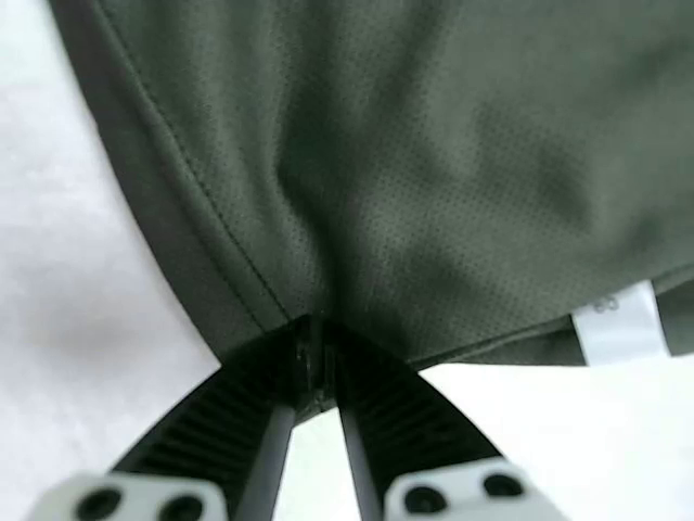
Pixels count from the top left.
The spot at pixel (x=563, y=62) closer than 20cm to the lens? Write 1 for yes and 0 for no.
1
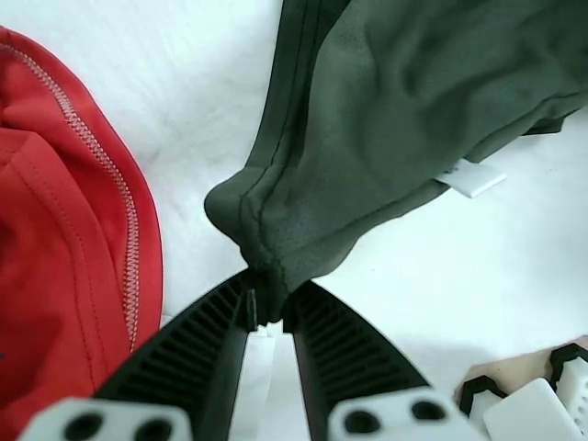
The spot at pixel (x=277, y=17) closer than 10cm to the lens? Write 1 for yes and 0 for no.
0
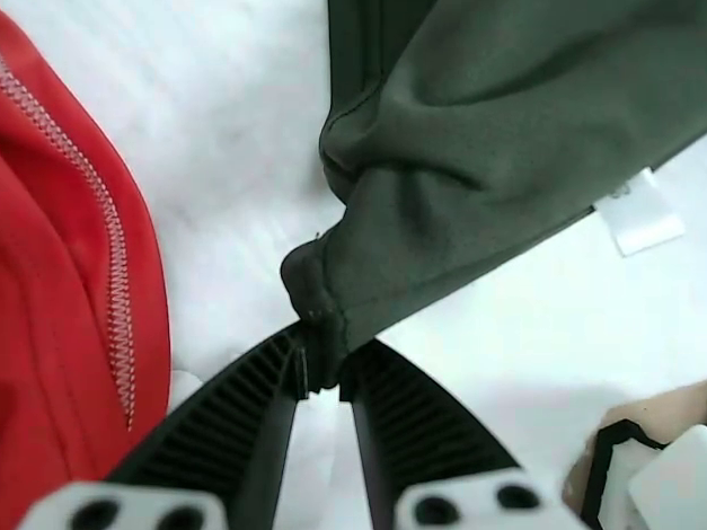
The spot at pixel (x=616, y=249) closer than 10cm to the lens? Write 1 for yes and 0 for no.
0
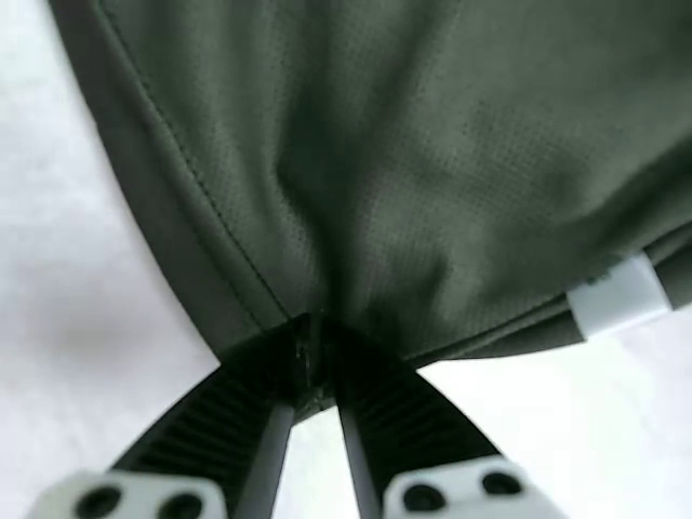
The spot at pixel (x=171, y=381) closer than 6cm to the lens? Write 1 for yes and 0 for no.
0
